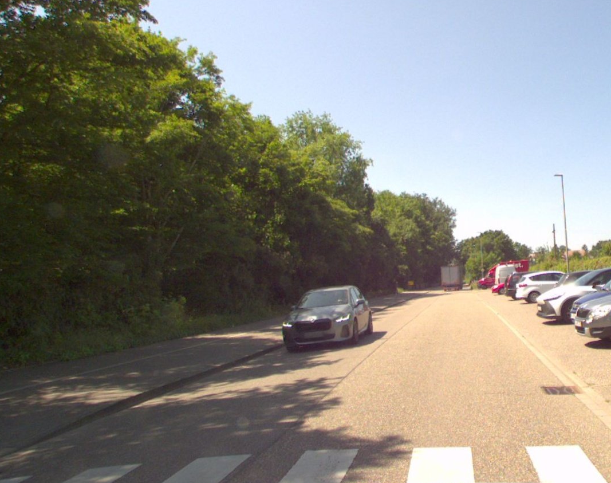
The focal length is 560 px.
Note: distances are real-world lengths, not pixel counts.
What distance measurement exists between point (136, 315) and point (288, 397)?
39.6 feet

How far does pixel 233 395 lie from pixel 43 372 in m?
5.88

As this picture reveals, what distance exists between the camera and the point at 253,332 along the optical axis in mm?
20473

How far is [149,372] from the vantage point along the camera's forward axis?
11.8 metres

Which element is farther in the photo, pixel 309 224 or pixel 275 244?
pixel 309 224

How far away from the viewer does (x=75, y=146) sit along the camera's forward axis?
16.7m

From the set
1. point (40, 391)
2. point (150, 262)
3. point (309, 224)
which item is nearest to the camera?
point (40, 391)

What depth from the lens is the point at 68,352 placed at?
50.3 ft

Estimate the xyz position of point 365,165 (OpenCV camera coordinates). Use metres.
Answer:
(7.10, -8.42, 63.08)

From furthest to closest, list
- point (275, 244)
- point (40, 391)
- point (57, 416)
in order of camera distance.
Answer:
1. point (275, 244)
2. point (40, 391)
3. point (57, 416)

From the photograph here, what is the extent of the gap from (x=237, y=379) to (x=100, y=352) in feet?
22.6

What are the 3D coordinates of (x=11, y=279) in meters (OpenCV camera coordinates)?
(-6.28, 0.90, 14.76)

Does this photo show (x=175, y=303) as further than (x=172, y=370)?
Yes

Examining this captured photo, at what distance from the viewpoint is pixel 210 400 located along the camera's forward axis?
8587 mm

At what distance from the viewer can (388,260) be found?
66.6 m

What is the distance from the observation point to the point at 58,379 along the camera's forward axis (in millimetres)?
11637

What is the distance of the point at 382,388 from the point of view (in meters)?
7.79

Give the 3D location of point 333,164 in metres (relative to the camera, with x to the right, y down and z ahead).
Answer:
(3.38, -7.91, 59.78)

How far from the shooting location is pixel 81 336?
1662 centimetres

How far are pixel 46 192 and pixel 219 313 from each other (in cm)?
1207

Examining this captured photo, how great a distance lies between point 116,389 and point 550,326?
11088mm

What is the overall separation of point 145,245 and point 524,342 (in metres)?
16.1

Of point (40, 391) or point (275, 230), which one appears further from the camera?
point (275, 230)
